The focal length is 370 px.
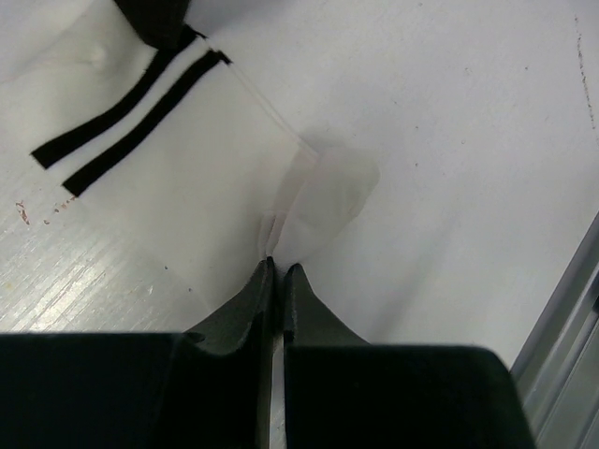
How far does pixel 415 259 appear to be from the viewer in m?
0.18

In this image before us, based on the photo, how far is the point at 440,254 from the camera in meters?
0.18

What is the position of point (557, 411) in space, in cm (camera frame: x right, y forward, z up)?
(14.2, 19.8, -10.1)

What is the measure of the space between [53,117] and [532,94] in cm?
24.2

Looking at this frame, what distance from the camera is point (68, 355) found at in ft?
0.11

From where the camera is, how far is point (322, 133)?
170 mm

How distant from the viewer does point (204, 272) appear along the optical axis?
5.96 inches

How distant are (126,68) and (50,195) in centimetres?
5.9

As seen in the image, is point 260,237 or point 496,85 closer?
point 260,237

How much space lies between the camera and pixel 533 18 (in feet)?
0.70

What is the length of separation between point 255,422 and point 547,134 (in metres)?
0.23

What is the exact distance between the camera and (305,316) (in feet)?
0.29

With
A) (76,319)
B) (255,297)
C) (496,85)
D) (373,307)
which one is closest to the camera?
(255,297)

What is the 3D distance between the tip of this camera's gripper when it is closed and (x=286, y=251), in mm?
9

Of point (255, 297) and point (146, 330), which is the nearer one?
point (255, 297)

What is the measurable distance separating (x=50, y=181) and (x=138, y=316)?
0.06 m

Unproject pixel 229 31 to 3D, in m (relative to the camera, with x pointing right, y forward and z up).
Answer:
(-0.030, 0.160, 0.086)

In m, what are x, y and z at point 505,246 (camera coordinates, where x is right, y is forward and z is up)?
(0.113, 0.197, -0.011)

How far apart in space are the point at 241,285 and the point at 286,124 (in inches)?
2.93

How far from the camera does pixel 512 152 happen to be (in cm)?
20.3

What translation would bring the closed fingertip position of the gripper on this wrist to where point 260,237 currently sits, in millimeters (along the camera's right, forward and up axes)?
(-10, 7, 13)

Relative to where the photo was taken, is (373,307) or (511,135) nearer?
(373,307)

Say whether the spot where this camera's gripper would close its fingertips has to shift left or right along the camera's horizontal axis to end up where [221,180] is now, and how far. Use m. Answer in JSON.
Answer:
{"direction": "left", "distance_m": 0.027}

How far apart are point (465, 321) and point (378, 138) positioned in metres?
0.10

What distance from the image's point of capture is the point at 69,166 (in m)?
0.14

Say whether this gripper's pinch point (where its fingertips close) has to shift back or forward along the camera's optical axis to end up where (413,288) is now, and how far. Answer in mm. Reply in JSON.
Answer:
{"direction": "forward", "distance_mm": 30}

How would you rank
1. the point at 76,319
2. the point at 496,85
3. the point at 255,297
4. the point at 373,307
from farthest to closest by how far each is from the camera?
the point at 496,85 > the point at 373,307 > the point at 76,319 > the point at 255,297
